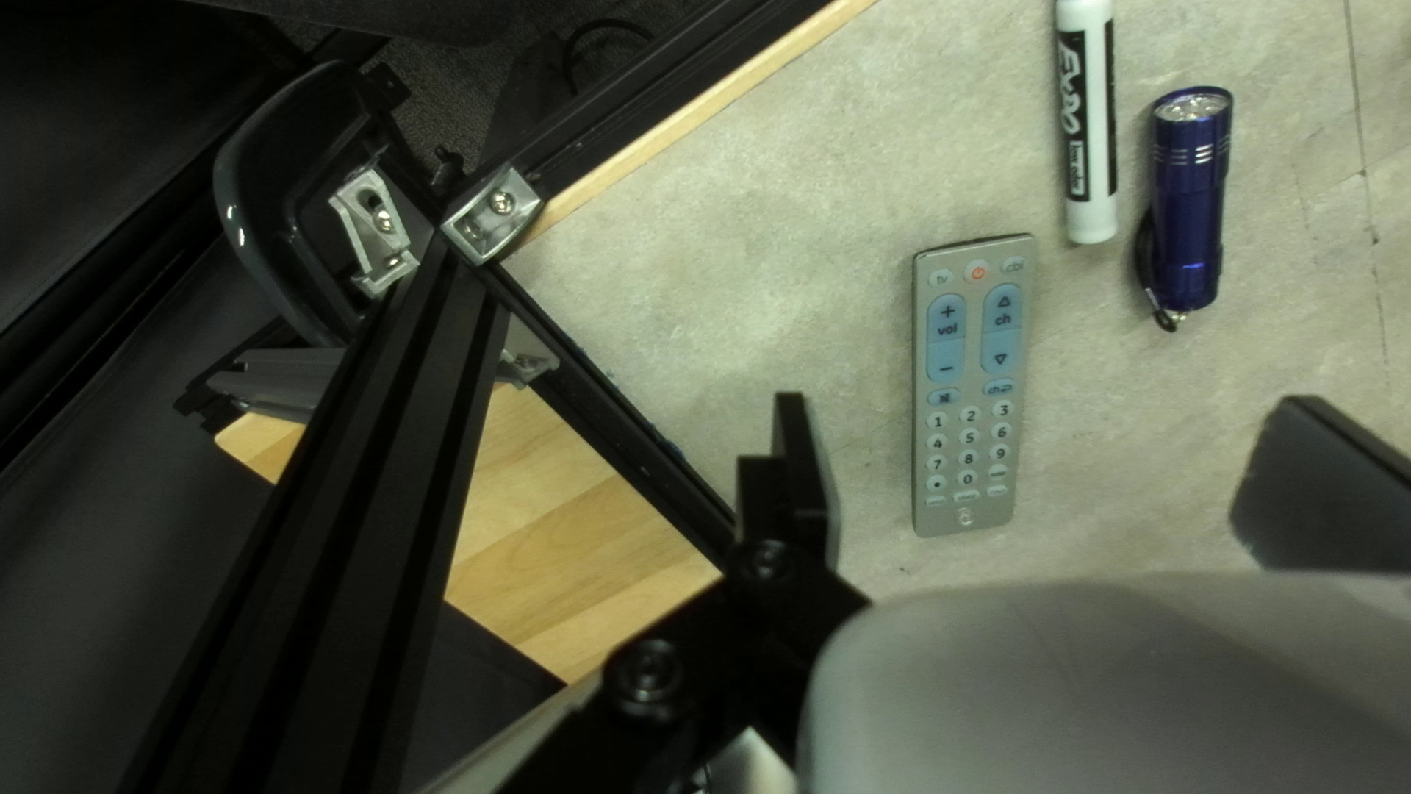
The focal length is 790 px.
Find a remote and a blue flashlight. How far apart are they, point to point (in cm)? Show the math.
Remote: at (972, 384), depth ≈ 33.5 cm
Blue flashlight: at (1188, 198), depth ≈ 29.4 cm
Difference across the image ≈ 9.6 cm
Depth difference = 33.5 - 29.4 = 4.1 cm
Straight-line distance = √(difference across the image² + depth difference²) = √(9.6² + 4.1²) = 10.4 cm
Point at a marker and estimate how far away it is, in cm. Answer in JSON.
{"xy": [1088, 125], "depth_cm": 27.8}
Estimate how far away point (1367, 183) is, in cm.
32.3
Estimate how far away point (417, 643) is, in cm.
17.5
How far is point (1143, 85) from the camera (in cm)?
28.9
